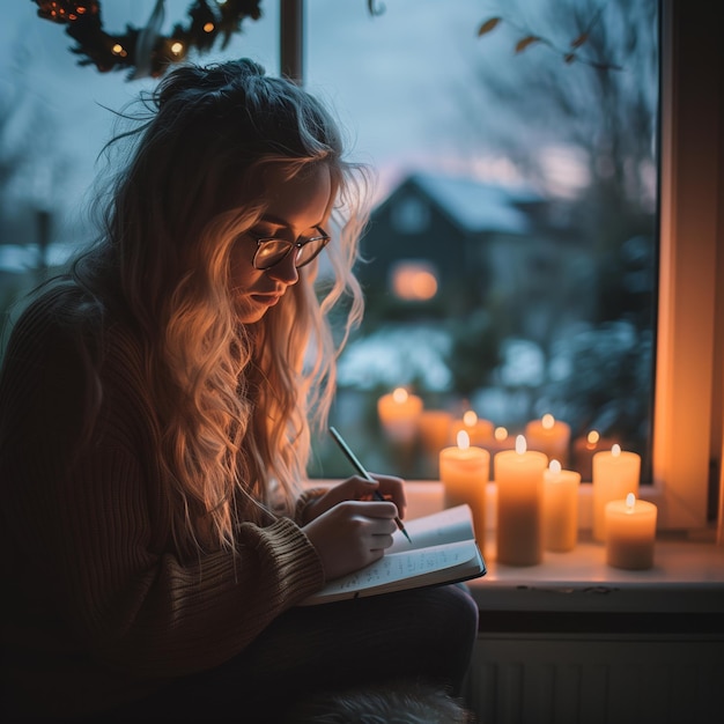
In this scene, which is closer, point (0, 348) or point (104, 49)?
point (0, 348)

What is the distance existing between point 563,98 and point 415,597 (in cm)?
91

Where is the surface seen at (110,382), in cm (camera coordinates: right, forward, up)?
(-28, 83, -2)

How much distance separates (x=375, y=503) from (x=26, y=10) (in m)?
1.01

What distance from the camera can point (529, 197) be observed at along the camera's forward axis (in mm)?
1348

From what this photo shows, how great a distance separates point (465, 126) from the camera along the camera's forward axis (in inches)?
52.3

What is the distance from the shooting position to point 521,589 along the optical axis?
1.15 m

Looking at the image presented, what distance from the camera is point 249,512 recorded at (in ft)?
3.37

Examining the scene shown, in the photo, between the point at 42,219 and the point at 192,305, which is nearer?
the point at 192,305

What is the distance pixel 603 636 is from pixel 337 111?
35.8 inches

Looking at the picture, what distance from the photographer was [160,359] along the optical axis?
871 millimetres

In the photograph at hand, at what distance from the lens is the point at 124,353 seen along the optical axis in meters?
0.84

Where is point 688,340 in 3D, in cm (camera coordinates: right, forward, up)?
(57, 128, 4)

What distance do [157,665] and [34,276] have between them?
800 mm

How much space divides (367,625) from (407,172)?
2.67 feet

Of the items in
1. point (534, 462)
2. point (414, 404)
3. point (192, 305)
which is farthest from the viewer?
point (414, 404)

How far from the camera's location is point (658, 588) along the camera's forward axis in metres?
1.15

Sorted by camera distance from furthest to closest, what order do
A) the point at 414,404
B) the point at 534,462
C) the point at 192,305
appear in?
the point at 414,404 → the point at 534,462 → the point at 192,305

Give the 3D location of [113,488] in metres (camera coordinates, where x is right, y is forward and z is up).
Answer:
(-0.27, 0.80, -0.14)

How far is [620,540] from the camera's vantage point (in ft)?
3.92

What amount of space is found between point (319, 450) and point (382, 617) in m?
0.54

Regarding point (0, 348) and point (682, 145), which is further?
point (682, 145)

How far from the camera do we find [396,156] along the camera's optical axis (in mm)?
1347
